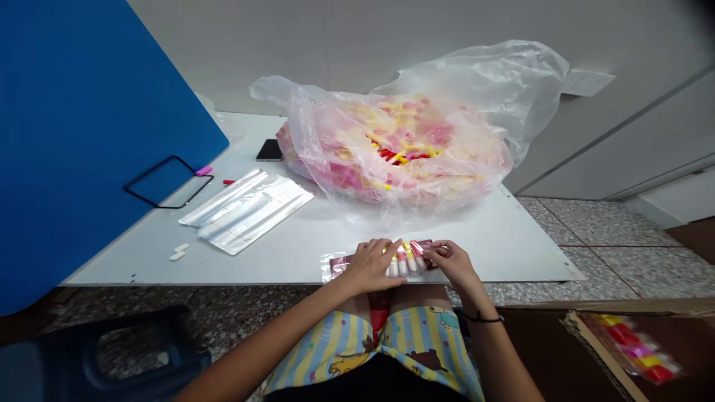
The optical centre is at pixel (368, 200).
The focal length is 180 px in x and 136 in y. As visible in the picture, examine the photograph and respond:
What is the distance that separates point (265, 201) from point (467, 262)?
448 millimetres

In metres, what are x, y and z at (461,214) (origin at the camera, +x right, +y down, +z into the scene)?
(0.227, 0.046, 0.430)

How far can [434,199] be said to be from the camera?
1.311 feet

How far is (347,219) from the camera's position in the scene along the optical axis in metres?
0.426

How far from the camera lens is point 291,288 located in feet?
2.854

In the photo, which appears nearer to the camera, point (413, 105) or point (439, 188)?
point (439, 188)

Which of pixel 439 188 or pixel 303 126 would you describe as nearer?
pixel 303 126

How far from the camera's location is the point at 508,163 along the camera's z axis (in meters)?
0.421

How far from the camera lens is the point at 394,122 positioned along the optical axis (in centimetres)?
55.3

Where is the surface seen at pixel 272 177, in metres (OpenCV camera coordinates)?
(-0.268, -0.084, 0.489)

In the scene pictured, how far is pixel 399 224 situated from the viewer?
1.312 ft

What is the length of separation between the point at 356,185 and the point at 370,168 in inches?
2.67

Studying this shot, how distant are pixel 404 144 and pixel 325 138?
0.225 metres

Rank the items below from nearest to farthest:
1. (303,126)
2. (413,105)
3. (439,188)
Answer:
1. (303,126)
2. (439,188)
3. (413,105)

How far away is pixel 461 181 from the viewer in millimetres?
407

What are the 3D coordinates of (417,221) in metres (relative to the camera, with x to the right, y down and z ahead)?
(0.113, 0.065, 0.406)

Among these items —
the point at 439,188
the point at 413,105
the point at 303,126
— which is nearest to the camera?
the point at 303,126

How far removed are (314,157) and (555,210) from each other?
2335mm

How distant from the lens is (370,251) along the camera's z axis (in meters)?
0.335

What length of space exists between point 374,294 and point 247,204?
2.884ft

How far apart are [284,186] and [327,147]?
0.190 m

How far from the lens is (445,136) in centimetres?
41.6
